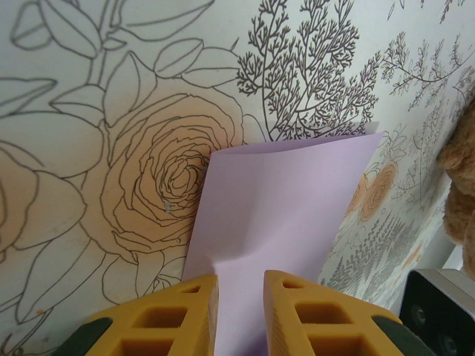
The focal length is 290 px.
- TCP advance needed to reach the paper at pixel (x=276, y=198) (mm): 14
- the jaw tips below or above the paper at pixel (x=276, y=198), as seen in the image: below
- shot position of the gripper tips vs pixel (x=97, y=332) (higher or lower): higher
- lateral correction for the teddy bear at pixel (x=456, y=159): right
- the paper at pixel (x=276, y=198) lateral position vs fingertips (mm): right 12
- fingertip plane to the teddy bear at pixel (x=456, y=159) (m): 0.149
